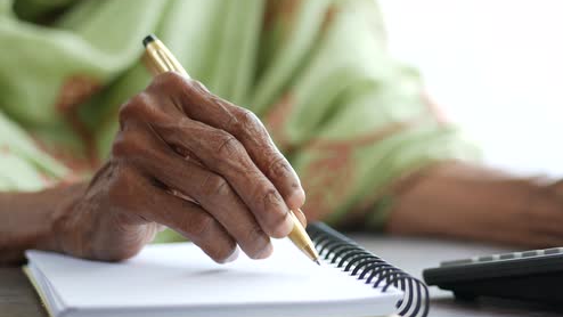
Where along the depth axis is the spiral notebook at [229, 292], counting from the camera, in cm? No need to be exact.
Approximately 53 centimeters.
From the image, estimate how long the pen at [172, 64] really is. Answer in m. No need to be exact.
Approximately 0.14 meters.
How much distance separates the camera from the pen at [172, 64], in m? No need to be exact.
Approximately 0.63 meters.
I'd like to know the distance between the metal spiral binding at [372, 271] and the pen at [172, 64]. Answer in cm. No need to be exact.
Approximately 16 centimeters.
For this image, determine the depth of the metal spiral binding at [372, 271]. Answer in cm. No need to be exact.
Approximately 56 centimeters.
